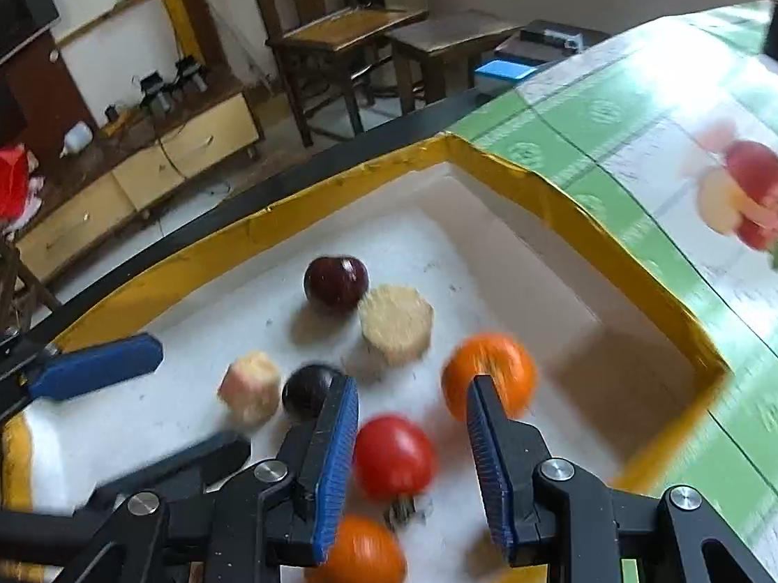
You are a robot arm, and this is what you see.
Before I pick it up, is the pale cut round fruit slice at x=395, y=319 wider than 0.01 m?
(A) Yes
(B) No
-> (A)
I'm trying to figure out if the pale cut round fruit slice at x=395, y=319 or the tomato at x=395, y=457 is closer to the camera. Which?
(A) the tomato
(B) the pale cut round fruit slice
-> (A)
